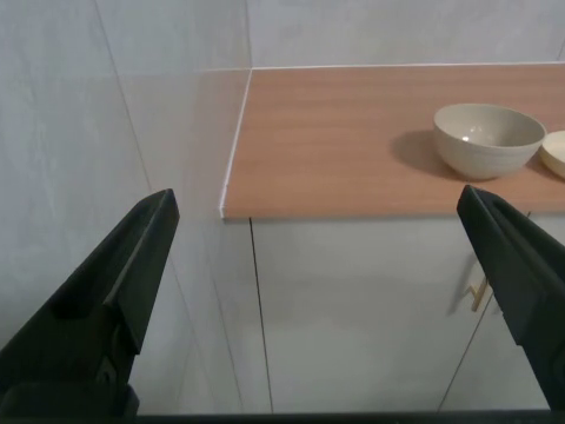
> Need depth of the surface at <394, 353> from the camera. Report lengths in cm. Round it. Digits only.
73
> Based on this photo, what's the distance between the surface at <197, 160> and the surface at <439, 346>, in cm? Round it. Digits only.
60
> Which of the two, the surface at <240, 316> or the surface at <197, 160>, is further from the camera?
surface at <240, 316>
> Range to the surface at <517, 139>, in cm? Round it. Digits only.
55
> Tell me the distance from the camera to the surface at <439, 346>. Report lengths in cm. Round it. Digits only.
72
